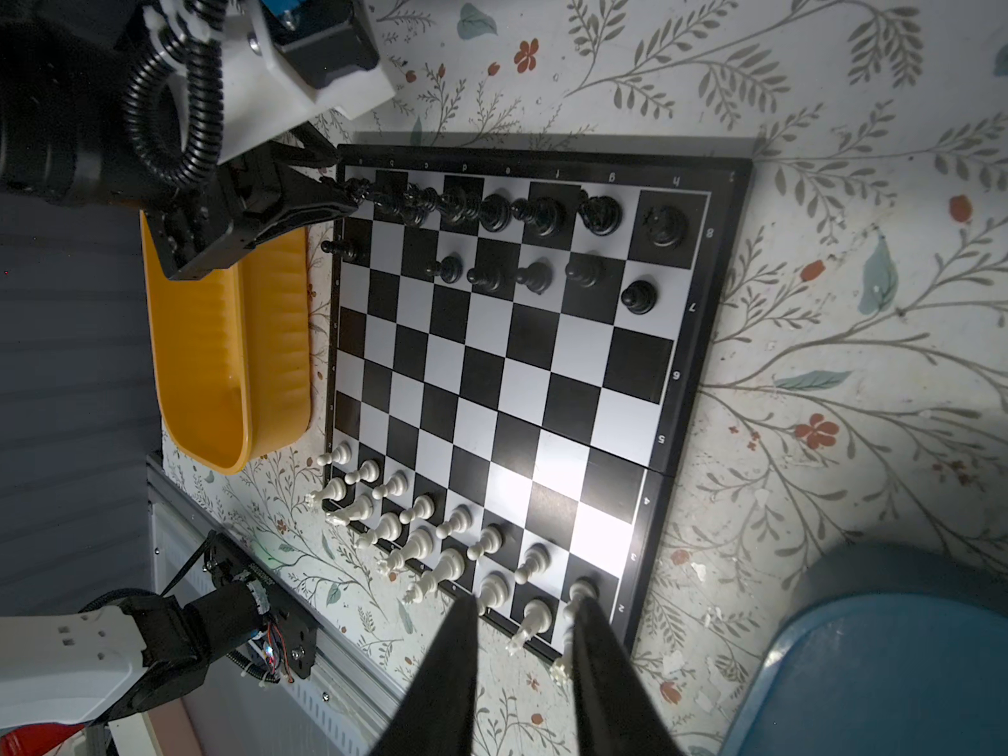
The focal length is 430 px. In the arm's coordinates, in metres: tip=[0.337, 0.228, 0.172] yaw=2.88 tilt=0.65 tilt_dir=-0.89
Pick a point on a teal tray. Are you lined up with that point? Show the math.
Teal tray: pixel (932, 666)
Going straight down, the gripper lands at: (673, 454)
Gap right in the picture ≈ 0.093 m
Gap up in the picture ≈ -0.043 m
Picture right, in the arm's axes = (cos(yaw), sin(yaw)) = (cos(2.88), sin(2.88)) = (-0.966, 0.259)
Picture up, in the arm's axes = (-sin(yaw), cos(yaw)) = (-0.259, -0.966)
Move = gap right · picture right + gap up · picture up = 0.093 · (-0.966, 0.259) + (-0.043) · (-0.259, -0.966) = (-0.079, 0.066) m
Goal = tip + move = (0.337, 0.228) + (-0.079, 0.066) = (0.258, 0.294) m
Distance to move = √((-0.079)² + 0.066²) = 0.103 m
Lined up (within 0.02 m)? 0.103 ≥ 0.02, so no
